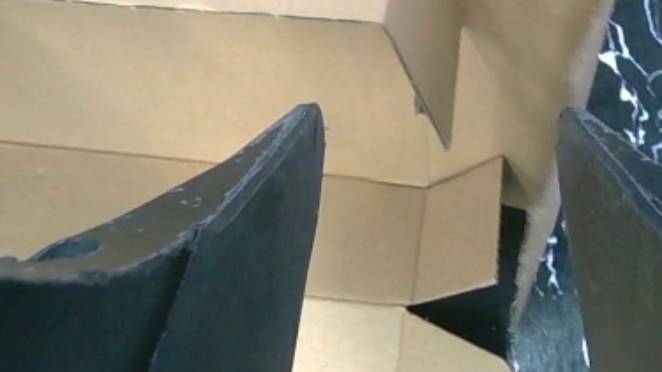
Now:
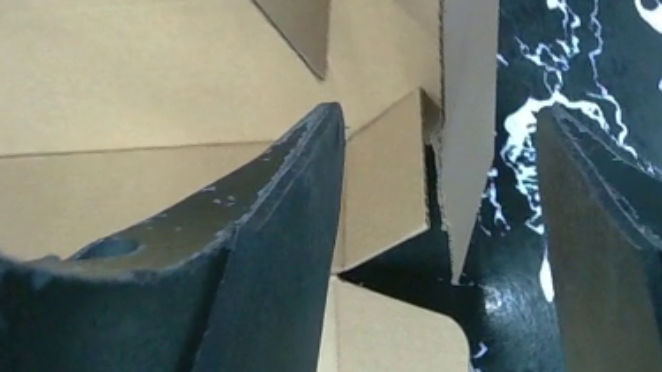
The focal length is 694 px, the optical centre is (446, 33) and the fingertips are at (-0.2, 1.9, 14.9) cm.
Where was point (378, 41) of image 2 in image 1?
[478, 112]
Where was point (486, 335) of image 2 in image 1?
out of view
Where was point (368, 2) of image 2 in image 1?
[476, 79]
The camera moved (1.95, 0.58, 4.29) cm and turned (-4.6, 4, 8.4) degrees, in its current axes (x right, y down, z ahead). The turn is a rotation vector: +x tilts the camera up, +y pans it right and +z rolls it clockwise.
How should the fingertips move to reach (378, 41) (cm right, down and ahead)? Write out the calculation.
Same point in image 1: (478, 112)
Lens distortion: small
With the camera's turn undone = (478, 112) rotated by (4.6, -4, -8.4) degrees = (437, 54)
Shift in x = 437 - 378 = 59 px
Pixels from centre = 437 - 446 = -9 px
Depth = (focal length * move right - pixels from centre * move ahead) / shift = (694 * 1.95 - (-9) * 4.29) / 59 = (1353.3 - (-38.61)) / 59 = 1391.91 / 59 = 23.6 cm
Right of the camera = (x - centre x) * depth / focal length = (378 - 446) * 23.6 / 694 = -2.3 cm
Down from the camera = (y - centre y) * depth / focal length = (41 - 33) * 23.6 / 694 = 0.3 cm
From the fingertips = (right, down, depth) - fingertips = (-2.3, 0.3, 23.6) - (-0.2, 1.9, 14.9) = (-2.1, -1.6, 8.7) cm
Between the fingers? no
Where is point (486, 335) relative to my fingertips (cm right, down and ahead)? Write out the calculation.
Same point in image 1: out of view, so can't triangulate
Estimated depth: about 28.6 cm
Right of the camera = (x - centre x) * depth / focal length = (486 - 446) * 28.6 / 694 = 1.6 cm
Down from the camera = (y - centre y) * depth / focal length = (335 - 33) * 28.6 / 694 = 12.4 cm
From the fingertips = (right, down, depth) - fingertips = (1.6, 12.4, 28.6) - (-0.2, 1.9, 14.9) = (1.8, 10.5, 13.7) cm
Between the fingers? no
